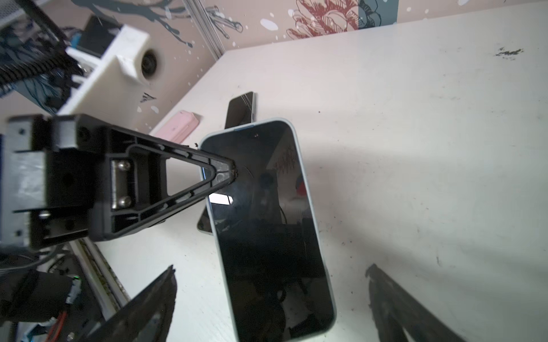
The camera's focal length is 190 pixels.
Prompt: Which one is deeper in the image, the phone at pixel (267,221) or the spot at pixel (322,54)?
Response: The spot at pixel (322,54).

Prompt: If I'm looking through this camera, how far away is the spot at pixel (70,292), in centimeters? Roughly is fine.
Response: Close to 33 cm.

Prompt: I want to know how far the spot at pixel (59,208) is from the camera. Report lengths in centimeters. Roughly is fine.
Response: Roughly 10 cm from the viewpoint.

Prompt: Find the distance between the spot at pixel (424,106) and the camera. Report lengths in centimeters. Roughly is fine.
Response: 30 cm, roughly.

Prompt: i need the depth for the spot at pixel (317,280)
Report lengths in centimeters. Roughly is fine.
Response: The spot at pixel (317,280) sits about 14 cm away.

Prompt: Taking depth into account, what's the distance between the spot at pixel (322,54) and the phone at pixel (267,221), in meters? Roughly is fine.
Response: My estimate is 0.49 m.

